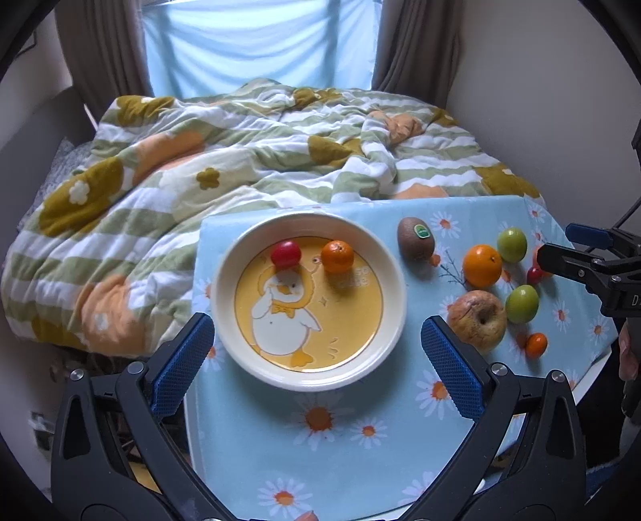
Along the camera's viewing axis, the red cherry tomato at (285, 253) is 271 millimeters out.
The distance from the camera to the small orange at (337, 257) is 263 millimeters.
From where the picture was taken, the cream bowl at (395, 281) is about 256 millimeters away.
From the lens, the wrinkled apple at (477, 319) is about 205 millimeters away.
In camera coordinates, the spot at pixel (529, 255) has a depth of 324 millimeters.
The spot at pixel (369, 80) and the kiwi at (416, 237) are 1459 millimeters apart.
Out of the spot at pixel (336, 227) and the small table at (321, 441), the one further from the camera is the spot at pixel (336, 227).
